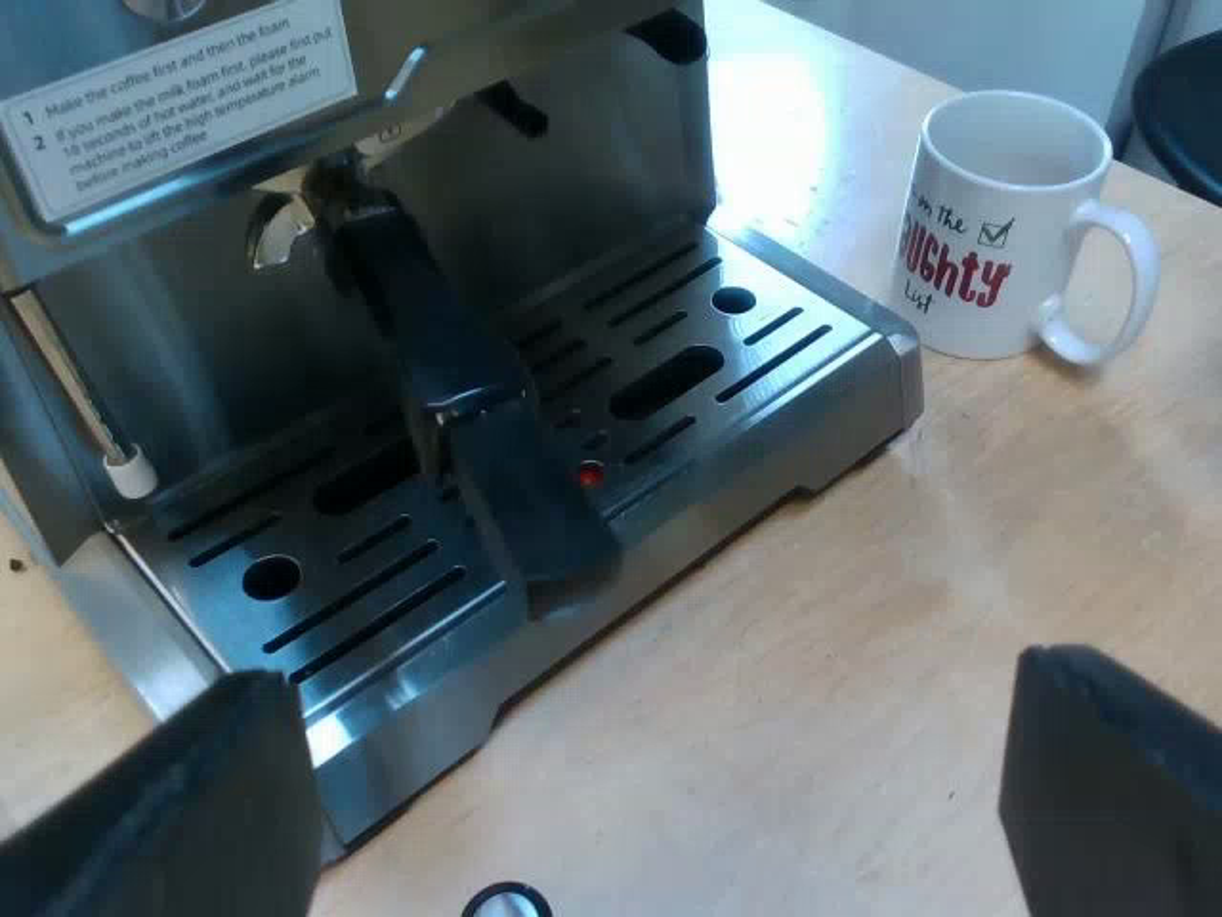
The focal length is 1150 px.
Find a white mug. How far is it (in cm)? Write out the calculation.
Location: (1007, 224)
Endpoints: (1020, 351), (1037, 94)
Apparent size = sqrt((1037 - 1020)**2 + (351 - 94)**2) = 258 px
Real size ~ 11.6 cm
Depth = focal length * real size / apparent size = 1150 * 11.6 / 258 = 51.7 cm
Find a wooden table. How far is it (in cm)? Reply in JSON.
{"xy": [917, 631], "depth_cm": 44.3}
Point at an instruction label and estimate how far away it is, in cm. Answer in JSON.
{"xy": [182, 96], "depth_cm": 22.2}
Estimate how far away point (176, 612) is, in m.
0.38
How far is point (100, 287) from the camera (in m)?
0.34
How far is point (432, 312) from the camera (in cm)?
25.9
